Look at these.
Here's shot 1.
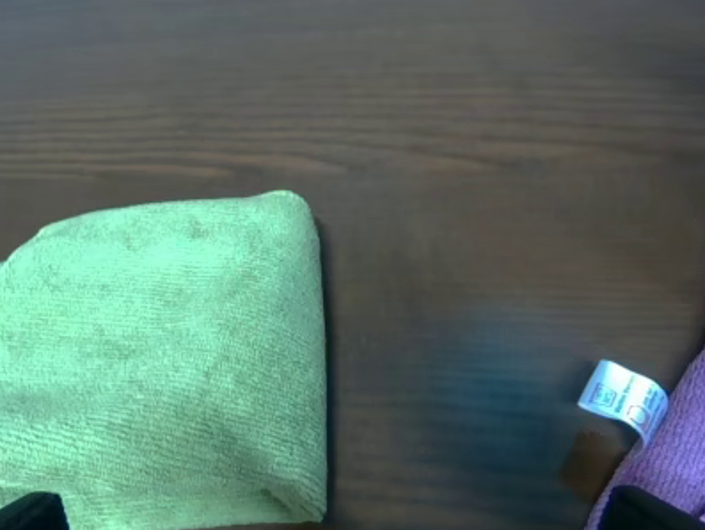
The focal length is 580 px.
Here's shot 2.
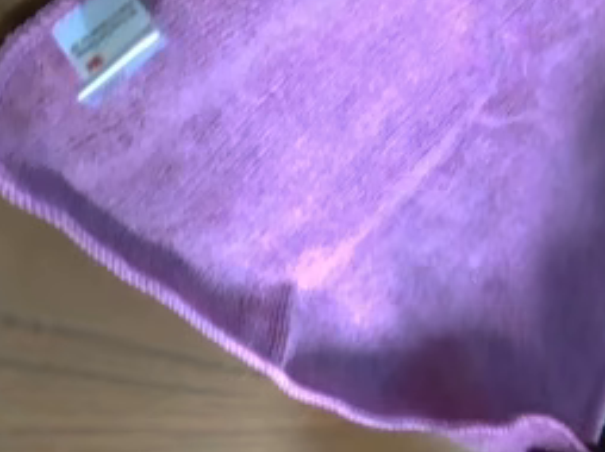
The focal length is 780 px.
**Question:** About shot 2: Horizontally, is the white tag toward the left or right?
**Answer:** left

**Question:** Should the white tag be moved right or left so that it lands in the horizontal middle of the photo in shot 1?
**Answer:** left

